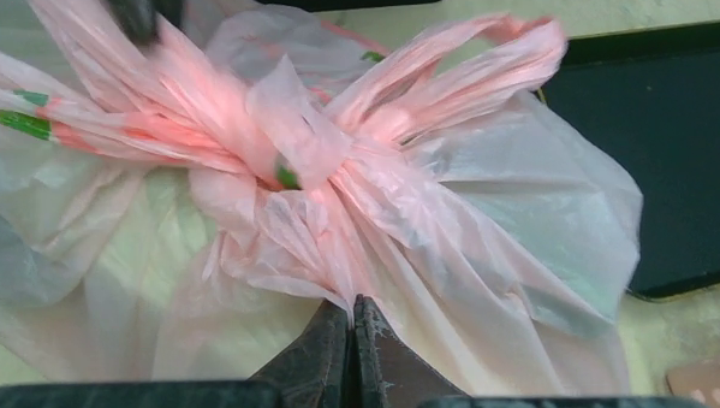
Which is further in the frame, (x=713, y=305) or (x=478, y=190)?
(x=713, y=305)

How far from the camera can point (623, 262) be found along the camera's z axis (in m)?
0.166

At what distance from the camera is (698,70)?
1.286 ft

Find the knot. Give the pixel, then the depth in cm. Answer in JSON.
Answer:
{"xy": [291, 153], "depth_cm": 14.0}

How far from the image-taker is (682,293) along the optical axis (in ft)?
1.046

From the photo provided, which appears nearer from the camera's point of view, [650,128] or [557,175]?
[557,175]

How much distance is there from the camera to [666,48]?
391 millimetres

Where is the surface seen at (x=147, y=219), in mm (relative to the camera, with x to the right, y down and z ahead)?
(-64, 5, 156)

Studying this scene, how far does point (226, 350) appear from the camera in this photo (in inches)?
5.88

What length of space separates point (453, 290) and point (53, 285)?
12.0cm

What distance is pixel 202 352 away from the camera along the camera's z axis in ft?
0.497

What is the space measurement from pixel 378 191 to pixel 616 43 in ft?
1.023

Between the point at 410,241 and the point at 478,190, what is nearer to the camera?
the point at 410,241

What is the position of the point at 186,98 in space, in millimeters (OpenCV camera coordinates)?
(-45, -28, 137)

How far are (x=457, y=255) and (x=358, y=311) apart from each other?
0.108ft

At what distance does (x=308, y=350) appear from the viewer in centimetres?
9.9

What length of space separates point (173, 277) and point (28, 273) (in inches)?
1.79

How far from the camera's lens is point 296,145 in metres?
0.141
